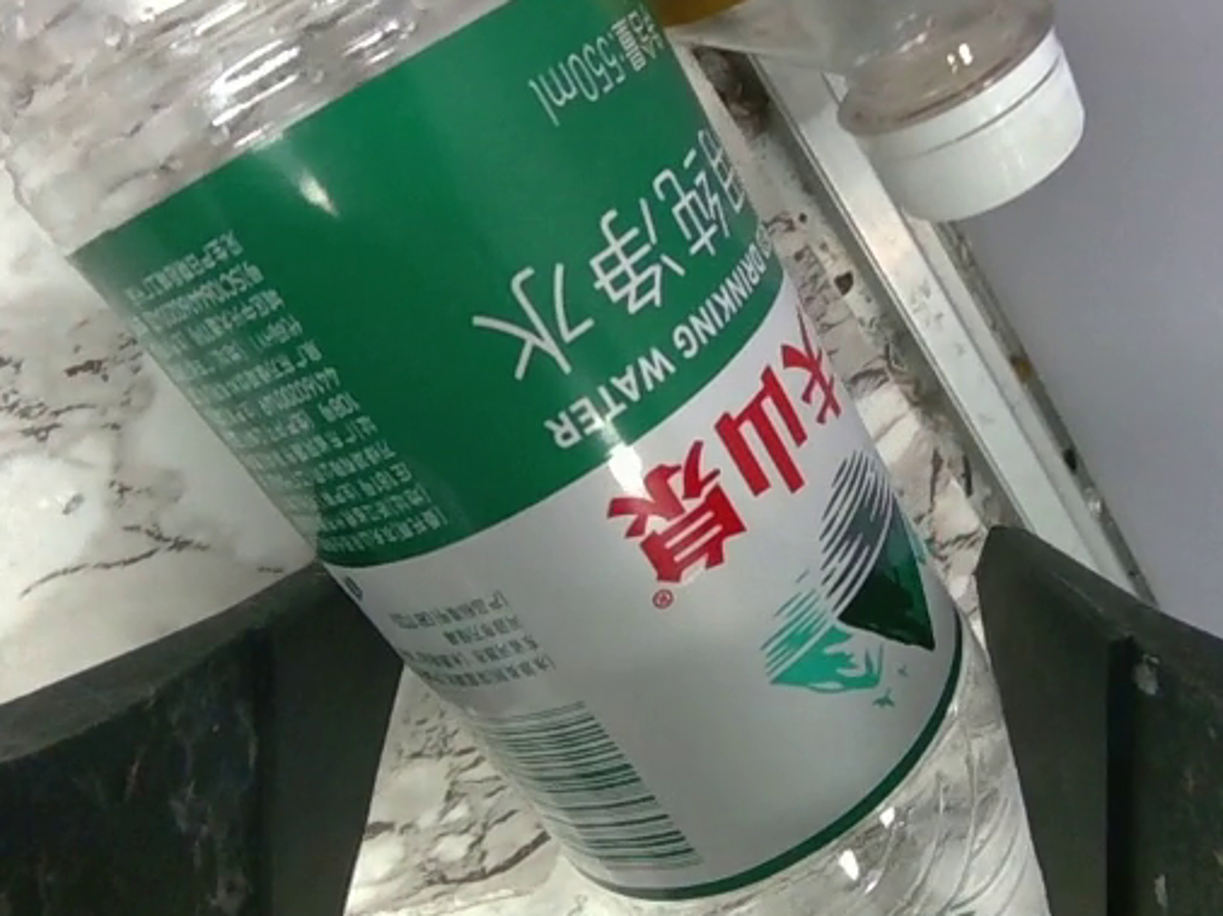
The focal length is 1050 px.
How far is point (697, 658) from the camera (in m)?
0.100
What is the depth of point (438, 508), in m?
0.093
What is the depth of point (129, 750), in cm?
8.0
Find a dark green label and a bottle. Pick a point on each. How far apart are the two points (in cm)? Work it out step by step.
Dark green label: pixel (462, 279), depth ≈ 8.5 cm
Bottle: pixel (291, 49), depth ≈ 8.1 cm
Offset across the image ≈ 2.1 cm
Depth offset = 8.5 − 8.1 = 0.4 cm
Straight-line distance = √(offset across the image² + depth offset²) = √(2.1² + 0.4²) = 2.1 cm
